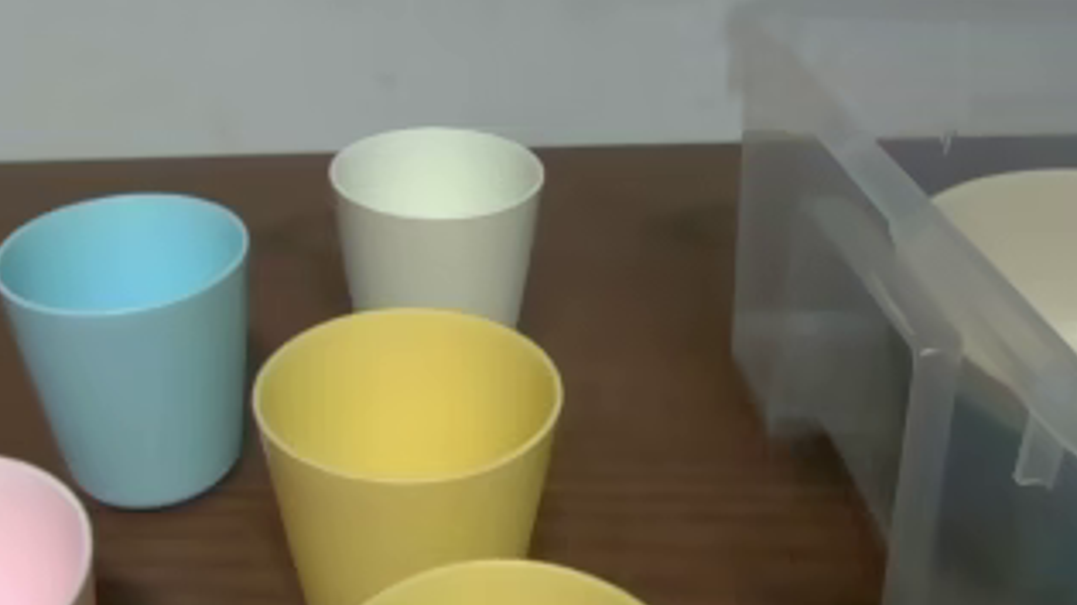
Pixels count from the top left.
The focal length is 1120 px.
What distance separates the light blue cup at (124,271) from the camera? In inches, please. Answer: 14.4
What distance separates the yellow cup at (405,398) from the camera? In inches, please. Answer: 12.5
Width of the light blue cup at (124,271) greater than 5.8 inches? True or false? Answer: False.
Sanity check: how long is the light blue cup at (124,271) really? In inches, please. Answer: 3.9
